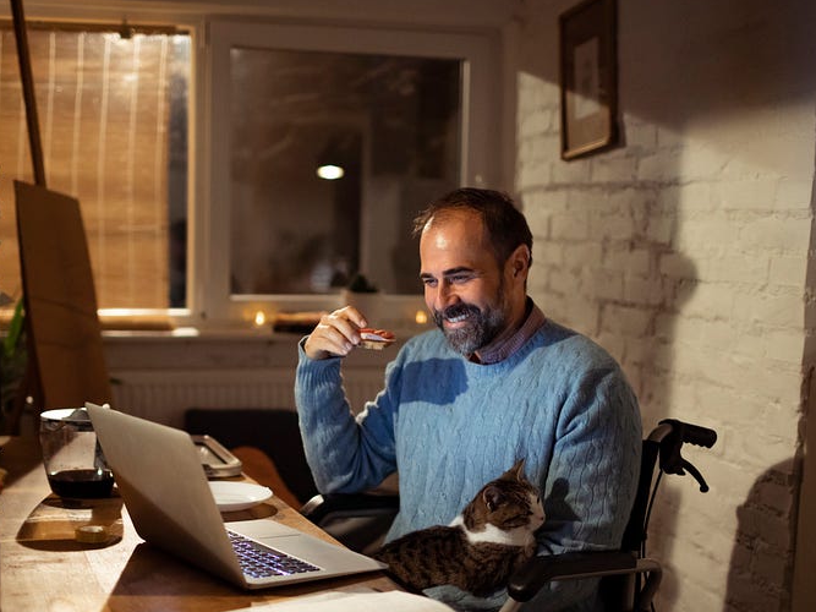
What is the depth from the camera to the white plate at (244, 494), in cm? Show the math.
Edge pixels: (212, 496), (272, 496)
Actual span across the line of sight ≈ 10.3 cm
Span in pixels = 272 − 212 = 60 px
Focal length ≈ 1200 px
Distance from the camera = focal length × actual span ÷ span in pixels = 1200 × 10.3 ÷ 60 = 206.0 cm
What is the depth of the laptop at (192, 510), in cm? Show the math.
Edge pixels: (86, 404), (342, 577)
Actual span across the line of sight ≈ 41.8 cm
Span in pixels = √((342 − 86)² + (577 − 404)²) = 309 px
Distance from the camera = focal length × actual span ÷ span in pixels = 1200 × 41.8 ÷ 309 = 162.3 cm
